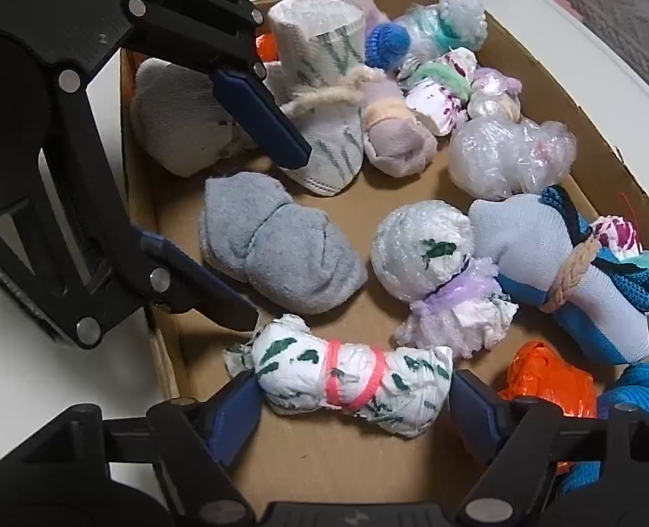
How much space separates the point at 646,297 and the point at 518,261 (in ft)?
0.205

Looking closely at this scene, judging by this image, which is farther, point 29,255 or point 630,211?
point 630,211

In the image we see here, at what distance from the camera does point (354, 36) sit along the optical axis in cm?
17.8

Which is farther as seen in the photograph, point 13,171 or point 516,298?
point 516,298

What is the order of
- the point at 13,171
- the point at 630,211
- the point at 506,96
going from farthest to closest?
1. the point at 506,96
2. the point at 630,211
3. the point at 13,171

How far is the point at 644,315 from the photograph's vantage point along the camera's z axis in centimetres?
16.0

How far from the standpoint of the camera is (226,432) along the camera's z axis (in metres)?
0.106

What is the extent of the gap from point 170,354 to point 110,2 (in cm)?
11.9

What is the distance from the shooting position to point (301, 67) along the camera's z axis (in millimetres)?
187

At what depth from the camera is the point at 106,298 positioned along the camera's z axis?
0.376 ft

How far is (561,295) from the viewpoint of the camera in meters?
0.164

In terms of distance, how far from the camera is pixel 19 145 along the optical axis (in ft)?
0.300

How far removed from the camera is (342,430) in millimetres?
167

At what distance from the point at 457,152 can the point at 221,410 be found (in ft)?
0.522

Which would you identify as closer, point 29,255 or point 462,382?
point 29,255

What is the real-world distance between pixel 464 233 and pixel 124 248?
0.115m

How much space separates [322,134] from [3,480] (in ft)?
0.600

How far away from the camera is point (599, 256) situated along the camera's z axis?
0.162 m

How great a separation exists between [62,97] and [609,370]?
0.241 metres

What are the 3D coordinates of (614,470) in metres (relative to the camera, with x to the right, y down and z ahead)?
(0.048, 0.034, 0.057)

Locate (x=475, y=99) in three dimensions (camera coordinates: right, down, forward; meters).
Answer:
(0.083, -0.093, 0.231)

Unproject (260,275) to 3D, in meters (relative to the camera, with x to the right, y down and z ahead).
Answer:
(-0.024, 0.004, 0.170)

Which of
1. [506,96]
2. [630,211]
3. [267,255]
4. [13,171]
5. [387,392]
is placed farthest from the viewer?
[506,96]
